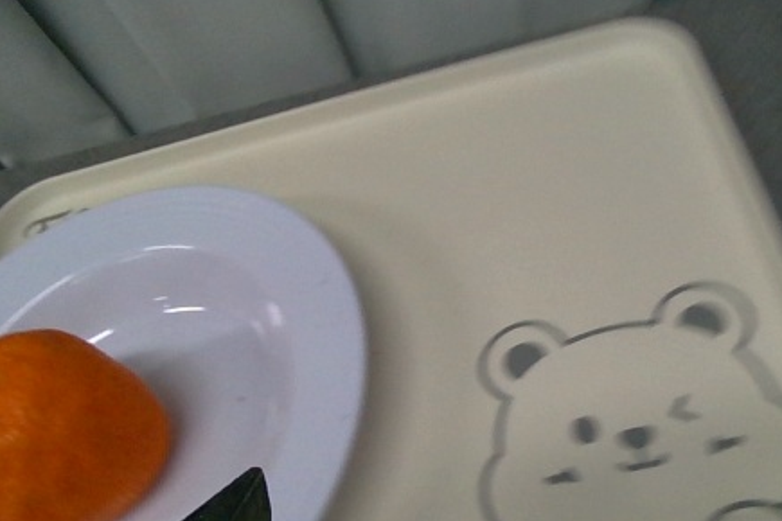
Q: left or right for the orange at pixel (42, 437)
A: Left
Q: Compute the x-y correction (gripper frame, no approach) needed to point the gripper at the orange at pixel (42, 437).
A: 6.0 inches left / 3.0 inches down
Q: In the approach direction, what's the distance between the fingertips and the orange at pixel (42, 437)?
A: Approximately 4.2 inches
